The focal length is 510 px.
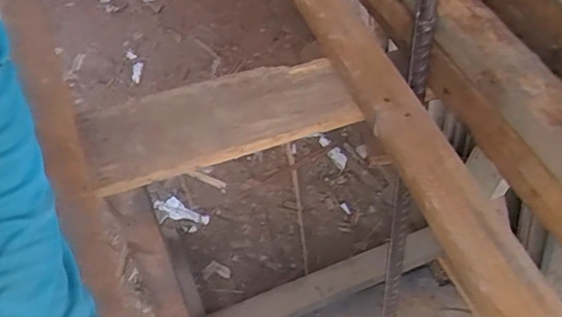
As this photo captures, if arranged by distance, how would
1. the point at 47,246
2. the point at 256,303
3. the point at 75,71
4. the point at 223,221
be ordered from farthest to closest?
1. the point at 75,71
2. the point at 223,221
3. the point at 256,303
4. the point at 47,246

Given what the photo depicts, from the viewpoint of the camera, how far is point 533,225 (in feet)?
3.52

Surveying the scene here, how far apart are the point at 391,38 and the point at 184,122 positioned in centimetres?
30.5

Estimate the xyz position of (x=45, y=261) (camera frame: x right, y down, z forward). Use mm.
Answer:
(-170, 74, 371)

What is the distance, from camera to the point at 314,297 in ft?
3.89

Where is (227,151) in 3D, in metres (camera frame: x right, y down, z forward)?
(-0.065, -0.009, 0.622)

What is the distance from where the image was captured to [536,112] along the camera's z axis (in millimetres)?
530

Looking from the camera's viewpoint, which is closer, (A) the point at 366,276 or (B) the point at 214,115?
(B) the point at 214,115

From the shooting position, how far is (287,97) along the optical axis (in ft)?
2.25

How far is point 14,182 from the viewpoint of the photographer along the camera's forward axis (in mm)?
358

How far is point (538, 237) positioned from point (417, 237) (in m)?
0.29

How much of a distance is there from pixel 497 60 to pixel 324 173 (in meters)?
0.96

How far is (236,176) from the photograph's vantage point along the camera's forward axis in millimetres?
1470

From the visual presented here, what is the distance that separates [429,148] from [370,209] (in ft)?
2.88

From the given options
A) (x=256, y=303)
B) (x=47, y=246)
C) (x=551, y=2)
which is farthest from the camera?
(x=256, y=303)

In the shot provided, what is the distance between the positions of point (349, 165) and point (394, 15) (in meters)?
0.86

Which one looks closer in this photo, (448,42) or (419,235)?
(448,42)

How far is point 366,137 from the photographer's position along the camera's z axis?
1.46 m

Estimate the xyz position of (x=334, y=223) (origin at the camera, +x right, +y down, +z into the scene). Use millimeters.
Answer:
(150, 181, 1436)

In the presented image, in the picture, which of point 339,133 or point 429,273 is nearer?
point 429,273

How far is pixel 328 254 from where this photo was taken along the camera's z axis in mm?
1400

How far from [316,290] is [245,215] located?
12.87 inches

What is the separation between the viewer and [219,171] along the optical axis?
1.47 meters
